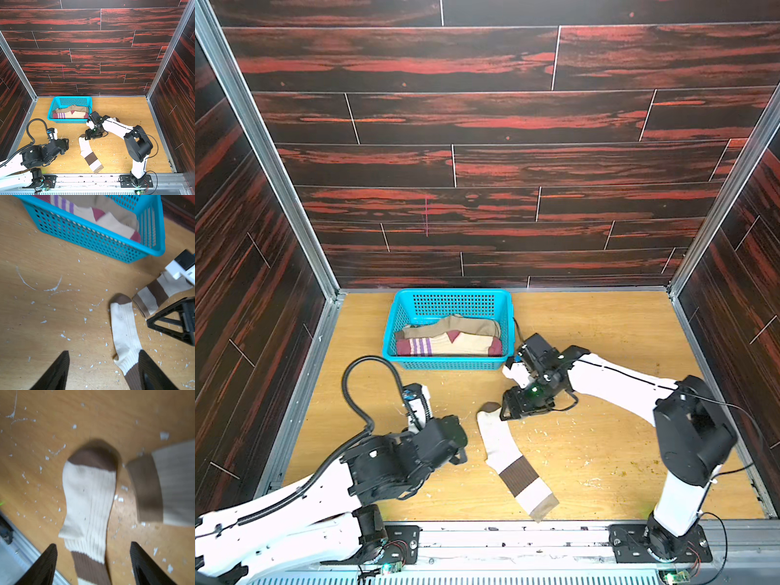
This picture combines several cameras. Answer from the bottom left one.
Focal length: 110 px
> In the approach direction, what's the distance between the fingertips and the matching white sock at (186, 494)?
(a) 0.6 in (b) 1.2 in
b
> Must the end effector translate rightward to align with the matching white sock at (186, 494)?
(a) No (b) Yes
b
